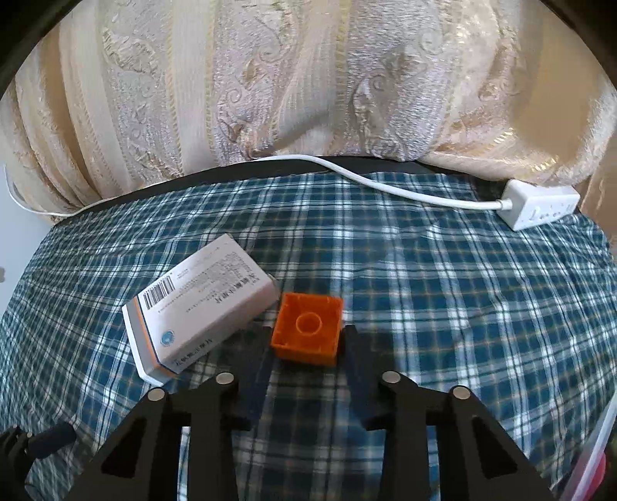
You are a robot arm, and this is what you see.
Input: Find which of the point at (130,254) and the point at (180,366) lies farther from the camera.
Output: The point at (130,254)
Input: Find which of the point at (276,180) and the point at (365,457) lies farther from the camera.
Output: The point at (276,180)
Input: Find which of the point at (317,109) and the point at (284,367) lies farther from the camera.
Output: The point at (317,109)
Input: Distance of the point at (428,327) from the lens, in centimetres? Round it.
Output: About 13 cm
